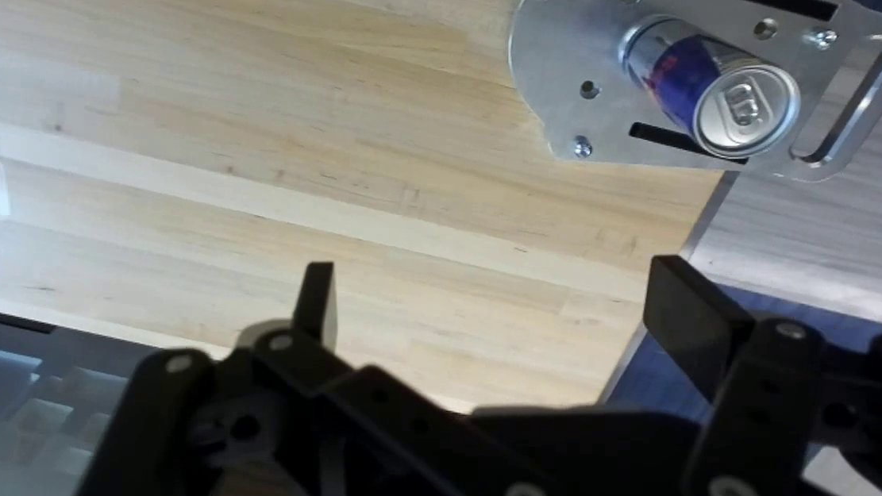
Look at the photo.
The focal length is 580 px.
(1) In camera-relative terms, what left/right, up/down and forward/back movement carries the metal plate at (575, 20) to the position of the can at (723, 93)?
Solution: Right 44 millimeters, then down 76 millimeters, then back 106 millimeters
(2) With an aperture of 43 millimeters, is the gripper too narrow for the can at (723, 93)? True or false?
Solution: True
